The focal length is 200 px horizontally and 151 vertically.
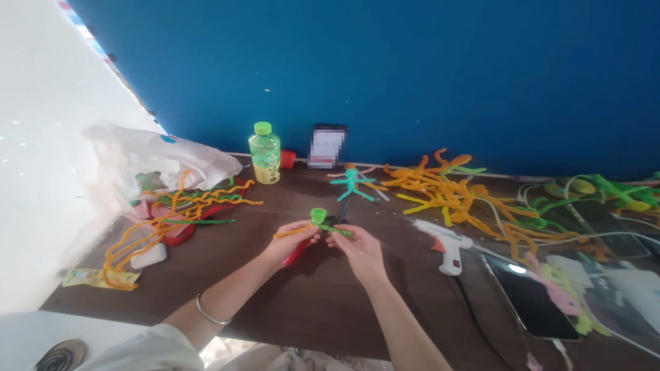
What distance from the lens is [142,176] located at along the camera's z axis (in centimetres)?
35.6

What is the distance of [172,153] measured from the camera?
343 millimetres

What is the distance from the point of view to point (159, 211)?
379 millimetres

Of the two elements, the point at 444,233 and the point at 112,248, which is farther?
the point at 444,233

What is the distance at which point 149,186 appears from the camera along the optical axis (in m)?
0.36

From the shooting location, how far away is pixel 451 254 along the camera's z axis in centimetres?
44.2

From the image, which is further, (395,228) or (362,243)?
(395,228)

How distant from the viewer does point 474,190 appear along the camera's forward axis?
0.59 m

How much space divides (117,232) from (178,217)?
0.418 ft

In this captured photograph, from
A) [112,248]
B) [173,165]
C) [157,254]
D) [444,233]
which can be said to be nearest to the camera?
[112,248]

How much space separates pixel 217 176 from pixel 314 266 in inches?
13.09

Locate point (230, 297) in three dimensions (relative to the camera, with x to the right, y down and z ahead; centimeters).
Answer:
(-14.4, 21.7, 27.1)

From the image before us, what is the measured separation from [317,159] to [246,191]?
0.715 feet

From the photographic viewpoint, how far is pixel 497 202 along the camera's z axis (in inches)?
22.10

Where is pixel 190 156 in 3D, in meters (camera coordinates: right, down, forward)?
(-0.300, -0.083, 0.369)

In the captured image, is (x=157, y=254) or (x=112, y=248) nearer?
(x=112, y=248)

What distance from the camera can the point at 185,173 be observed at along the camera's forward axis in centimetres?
38.2

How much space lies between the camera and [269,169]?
1.363 ft

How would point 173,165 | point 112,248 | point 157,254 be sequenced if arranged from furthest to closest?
1. point 173,165
2. point 157,254
3. point 112,248

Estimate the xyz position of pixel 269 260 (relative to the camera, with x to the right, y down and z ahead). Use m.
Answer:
(-0.098, 0.163, 0.313)

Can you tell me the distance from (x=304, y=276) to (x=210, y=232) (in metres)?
0.22

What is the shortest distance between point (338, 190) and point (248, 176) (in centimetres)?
23.7

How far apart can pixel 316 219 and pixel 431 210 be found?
12.01 inches
